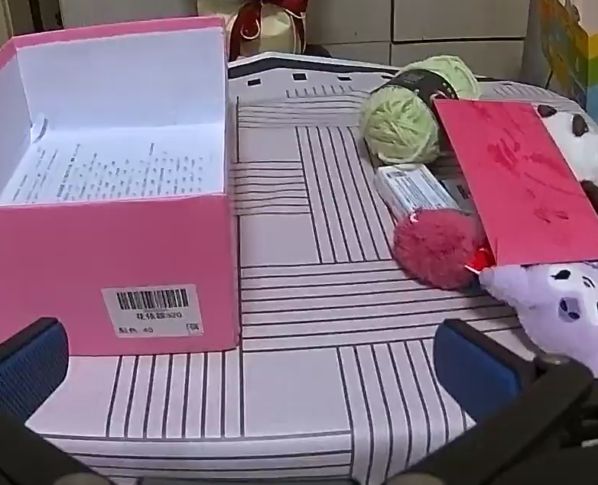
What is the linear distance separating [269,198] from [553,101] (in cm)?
38.7

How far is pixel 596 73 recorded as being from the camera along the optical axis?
813mm

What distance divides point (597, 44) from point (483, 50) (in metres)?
0.494

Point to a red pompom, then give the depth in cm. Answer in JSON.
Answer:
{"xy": [437, 245], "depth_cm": 34.3}

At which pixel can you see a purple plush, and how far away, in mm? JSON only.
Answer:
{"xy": [567, 303], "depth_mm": 305}

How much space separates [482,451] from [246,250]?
1.109ft

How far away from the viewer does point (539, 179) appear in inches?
14.60

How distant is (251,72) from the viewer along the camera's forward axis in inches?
26.44

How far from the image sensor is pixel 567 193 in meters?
0.363

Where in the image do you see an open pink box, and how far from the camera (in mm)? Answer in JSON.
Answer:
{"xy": [56, 245], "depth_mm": 263}

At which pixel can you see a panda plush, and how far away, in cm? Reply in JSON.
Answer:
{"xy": [580, 146], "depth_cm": 40.4}

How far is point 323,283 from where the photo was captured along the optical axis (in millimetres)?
376

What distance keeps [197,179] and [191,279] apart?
0.195m

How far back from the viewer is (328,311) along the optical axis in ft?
1.166

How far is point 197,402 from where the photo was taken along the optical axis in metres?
0.297

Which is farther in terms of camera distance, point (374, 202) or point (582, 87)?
point (582, 87)

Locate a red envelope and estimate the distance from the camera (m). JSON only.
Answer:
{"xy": [526, 185], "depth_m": 0.367}

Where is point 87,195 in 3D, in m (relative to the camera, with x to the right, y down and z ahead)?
(-0.172, -0.037, 0.442)

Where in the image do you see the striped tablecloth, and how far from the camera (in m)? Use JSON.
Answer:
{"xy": [315, 253], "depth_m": 0.399}

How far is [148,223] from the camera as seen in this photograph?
260 mm

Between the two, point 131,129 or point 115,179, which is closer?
point 115,179

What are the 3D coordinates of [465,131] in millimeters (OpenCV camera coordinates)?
(125, -80, 409)

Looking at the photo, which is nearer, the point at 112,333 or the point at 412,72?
the point at 112,333
